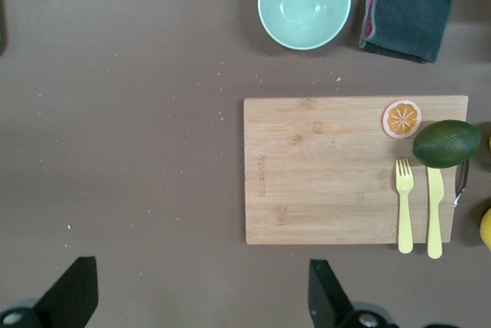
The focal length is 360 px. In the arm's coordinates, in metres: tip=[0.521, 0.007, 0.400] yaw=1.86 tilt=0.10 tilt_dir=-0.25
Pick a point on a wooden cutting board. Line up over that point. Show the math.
Wooden cutting board: pixel (319, 154)
Spot straight below the gripper: (233, 122)
Error right in the picture ≈ 0.130 m
Error up in the picture ≈ -0.047 m
Picture right, in the arm's axes = (cos(yaw), sin(yaw)) = (cos(1.86), sin(1.86)) = (-0.285, 0.958)
Picture up, in the arm's axes = (-sin(yaw), cos(yaw)) = (-0.958, -0.285)
Move = error right × picture right + error up × picture up = 0.130 × (-0.285, 0.958) + (-0.047) × (-0.958, -0.285) = (0.008, 0.138) m
Goal = tip + move = (0.521, 0.007) + (0.008, 0.138) = (0.529, 0.145) m
Distance to move = √(0.008² + 0.138²) = 0.138 m
Lined up before moving (within 0.02 m)? 0.138 ≥ 0.02, so no
